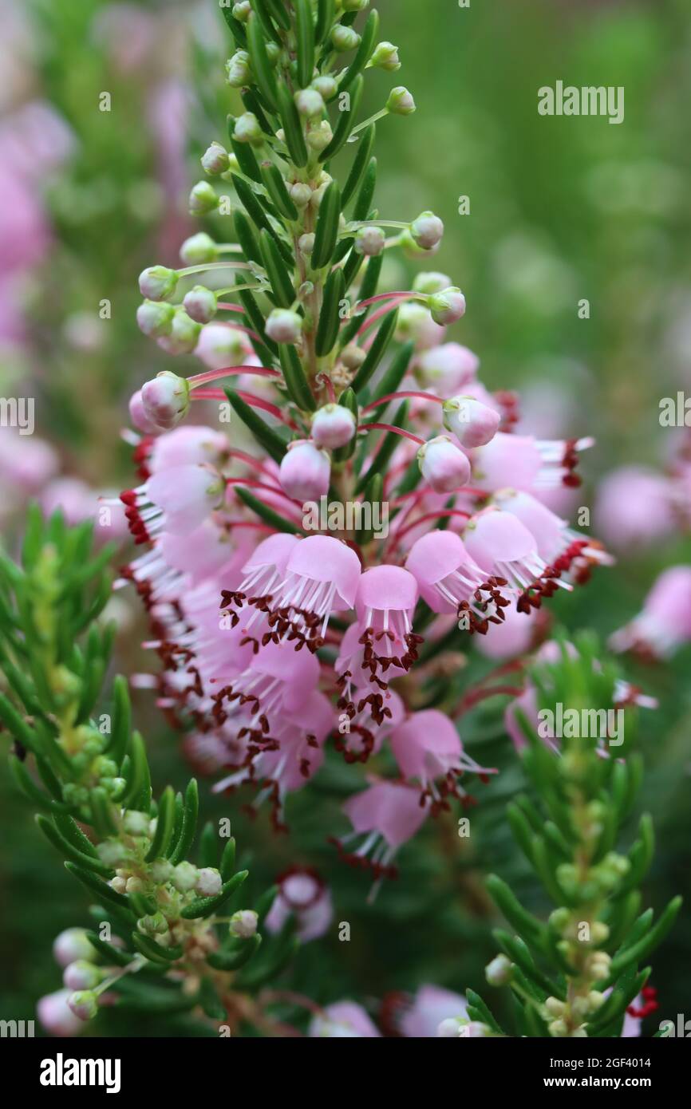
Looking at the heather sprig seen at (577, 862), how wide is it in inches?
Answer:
0.4 inches
